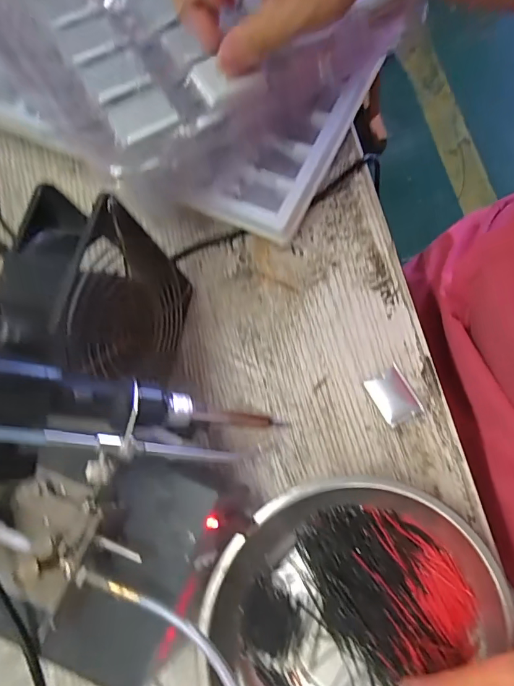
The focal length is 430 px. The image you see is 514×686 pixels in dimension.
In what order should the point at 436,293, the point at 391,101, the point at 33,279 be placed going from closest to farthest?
the point at 33,279, the point at 436,293, the point at 391,101

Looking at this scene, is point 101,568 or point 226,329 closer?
point 101,568

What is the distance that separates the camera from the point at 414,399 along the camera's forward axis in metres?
0.29

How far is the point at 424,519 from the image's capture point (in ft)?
0.86

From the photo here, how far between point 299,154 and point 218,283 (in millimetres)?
123

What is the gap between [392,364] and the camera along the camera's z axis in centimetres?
30.8

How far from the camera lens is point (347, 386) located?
311 mm

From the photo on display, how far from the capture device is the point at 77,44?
32.6cm

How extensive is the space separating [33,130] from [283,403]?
296 millimetres

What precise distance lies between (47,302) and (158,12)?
0.22 meters

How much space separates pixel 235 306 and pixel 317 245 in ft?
0.28

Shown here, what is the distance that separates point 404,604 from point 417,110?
1.07 meters

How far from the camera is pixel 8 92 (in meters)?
0.41

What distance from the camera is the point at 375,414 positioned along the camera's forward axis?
0.982 feet

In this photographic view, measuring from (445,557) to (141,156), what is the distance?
0.33 metres

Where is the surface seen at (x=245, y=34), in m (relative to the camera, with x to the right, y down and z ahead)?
(0.002, -0.178, 0.276)

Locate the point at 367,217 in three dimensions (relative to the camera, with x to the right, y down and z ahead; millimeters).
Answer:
(99, -100, 348)

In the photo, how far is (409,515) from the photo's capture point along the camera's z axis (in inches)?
10.41

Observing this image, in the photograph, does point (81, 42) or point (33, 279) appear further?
point (81, 42)

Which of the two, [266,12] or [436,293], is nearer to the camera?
[266,12]

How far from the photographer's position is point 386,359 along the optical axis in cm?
31.0

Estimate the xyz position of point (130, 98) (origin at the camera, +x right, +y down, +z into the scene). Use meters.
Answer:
(-0.067, -0.146, 0.303)

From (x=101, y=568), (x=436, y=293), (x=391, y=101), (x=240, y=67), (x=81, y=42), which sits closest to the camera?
(x=101, y=568)
